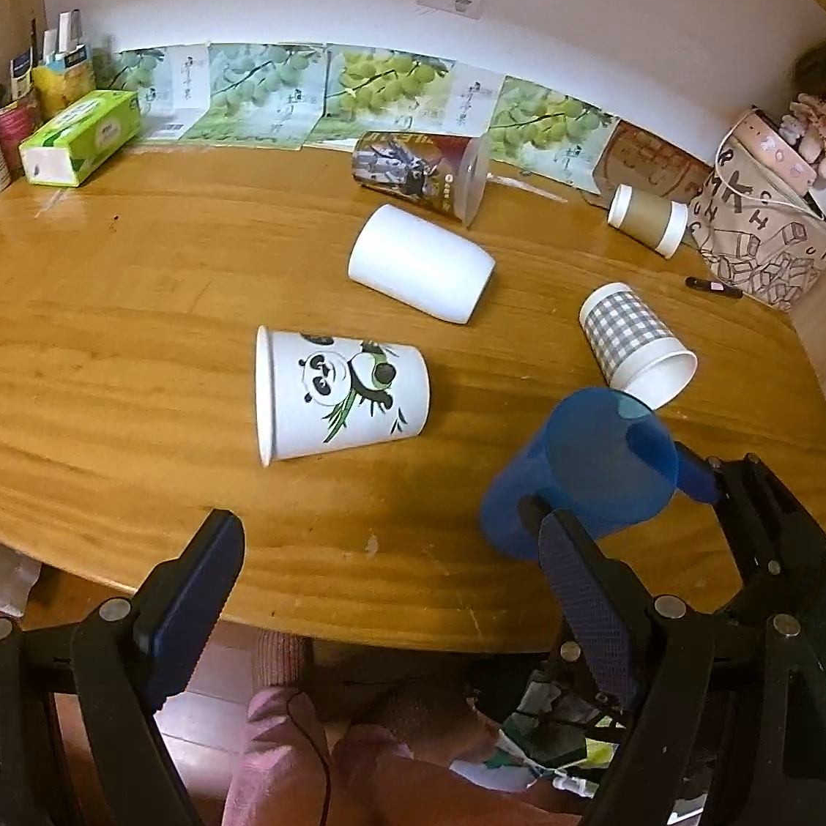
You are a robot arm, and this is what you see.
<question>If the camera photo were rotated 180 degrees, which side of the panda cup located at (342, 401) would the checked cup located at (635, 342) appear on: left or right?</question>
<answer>Left</answer>
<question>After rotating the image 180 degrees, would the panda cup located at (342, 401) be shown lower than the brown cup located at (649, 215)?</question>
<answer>No</answer>
